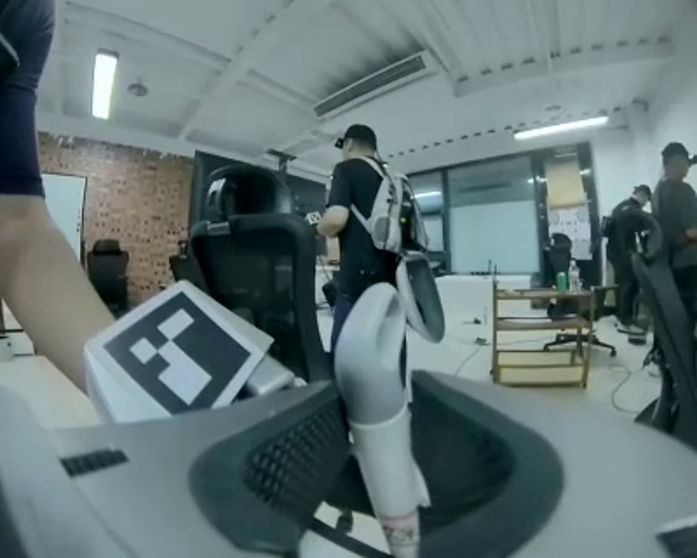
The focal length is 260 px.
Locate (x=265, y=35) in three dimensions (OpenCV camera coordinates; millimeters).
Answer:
(-742, -1935, 1586)

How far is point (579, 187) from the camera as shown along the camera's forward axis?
9.275 ft

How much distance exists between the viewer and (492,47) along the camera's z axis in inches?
65.87

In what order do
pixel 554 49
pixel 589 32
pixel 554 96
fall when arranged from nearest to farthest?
pixel 589 32 < pixel 554 49 < pixel 554 96

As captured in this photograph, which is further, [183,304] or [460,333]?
[460,333]

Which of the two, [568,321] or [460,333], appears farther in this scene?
[460,333]

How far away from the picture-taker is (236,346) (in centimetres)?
14.2

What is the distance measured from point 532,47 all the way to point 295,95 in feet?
8.57

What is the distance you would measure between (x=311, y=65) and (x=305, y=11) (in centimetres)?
88.2

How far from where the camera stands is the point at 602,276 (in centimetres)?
278.3

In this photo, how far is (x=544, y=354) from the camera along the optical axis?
178.2 cm

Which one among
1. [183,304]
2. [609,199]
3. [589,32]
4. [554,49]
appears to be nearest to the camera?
[183,304]

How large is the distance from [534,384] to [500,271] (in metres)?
2.80

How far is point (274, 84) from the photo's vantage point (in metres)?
2.41

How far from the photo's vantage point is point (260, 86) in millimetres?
2358

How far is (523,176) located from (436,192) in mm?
1538

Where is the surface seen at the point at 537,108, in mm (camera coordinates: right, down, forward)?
(2527, -2248, 2542)

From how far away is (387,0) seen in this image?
1330 millimetres

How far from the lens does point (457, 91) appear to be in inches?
90.41

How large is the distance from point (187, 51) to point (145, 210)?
208.2 centimetres

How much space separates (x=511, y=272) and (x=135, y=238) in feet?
17.94

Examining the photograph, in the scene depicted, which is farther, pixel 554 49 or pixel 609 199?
pixel 609 199

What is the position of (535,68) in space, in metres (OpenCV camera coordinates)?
(1.844, -2.067, 1.720)
